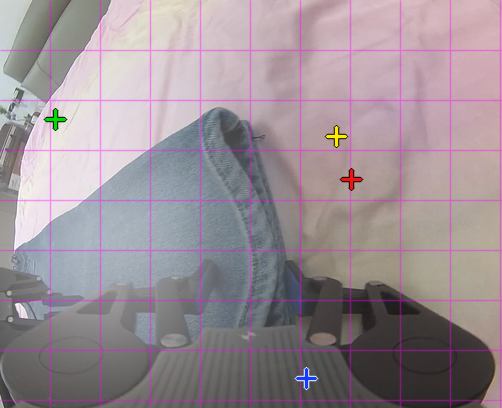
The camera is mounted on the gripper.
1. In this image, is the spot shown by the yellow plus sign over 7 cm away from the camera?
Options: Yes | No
Yes
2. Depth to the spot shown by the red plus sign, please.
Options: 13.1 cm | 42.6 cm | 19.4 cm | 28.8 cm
13.1 cm
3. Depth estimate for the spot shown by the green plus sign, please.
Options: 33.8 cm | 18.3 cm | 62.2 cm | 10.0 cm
62.2 cm
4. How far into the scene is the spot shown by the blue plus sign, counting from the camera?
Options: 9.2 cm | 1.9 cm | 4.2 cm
4.2 cm
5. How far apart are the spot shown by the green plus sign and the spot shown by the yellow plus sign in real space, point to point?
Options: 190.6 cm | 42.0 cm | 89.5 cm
89.5 cm
